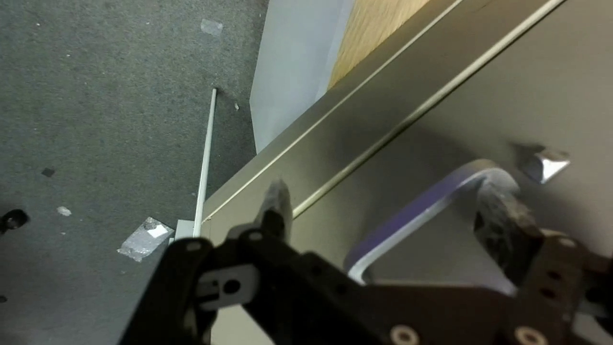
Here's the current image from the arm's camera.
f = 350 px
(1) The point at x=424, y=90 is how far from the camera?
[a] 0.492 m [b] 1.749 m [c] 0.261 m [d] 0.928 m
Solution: c
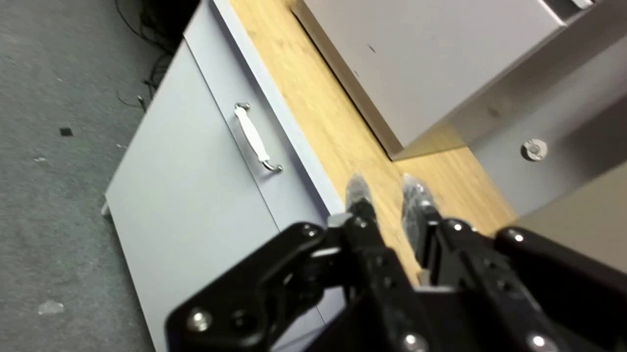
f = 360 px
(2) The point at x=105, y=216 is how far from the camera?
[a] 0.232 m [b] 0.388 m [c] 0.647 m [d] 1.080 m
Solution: d
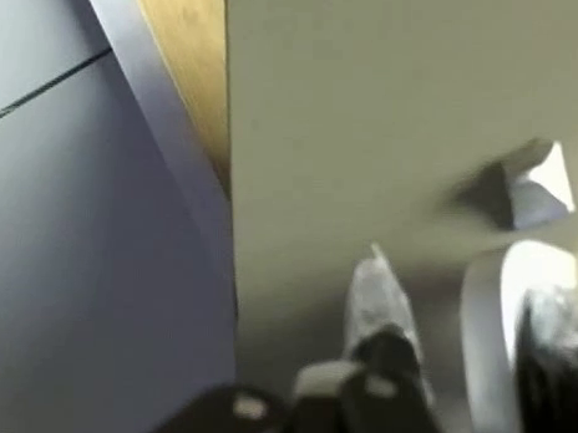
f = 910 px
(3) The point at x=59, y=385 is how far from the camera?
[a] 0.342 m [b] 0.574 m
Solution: b
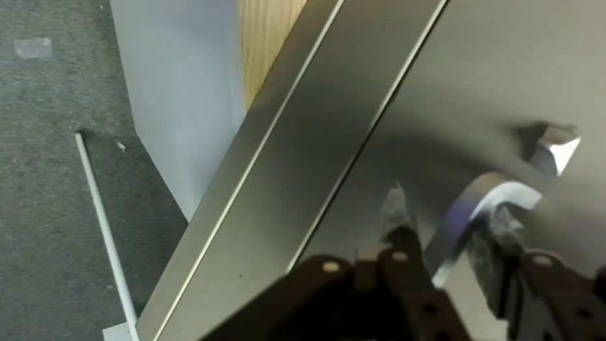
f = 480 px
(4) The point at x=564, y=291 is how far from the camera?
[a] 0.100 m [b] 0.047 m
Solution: a
